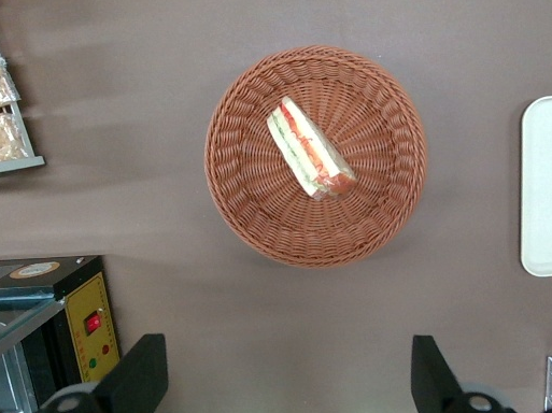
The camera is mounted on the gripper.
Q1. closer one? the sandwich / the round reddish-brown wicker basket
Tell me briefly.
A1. Should be the sandwich.

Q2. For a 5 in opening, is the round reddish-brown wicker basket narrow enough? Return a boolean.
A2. False

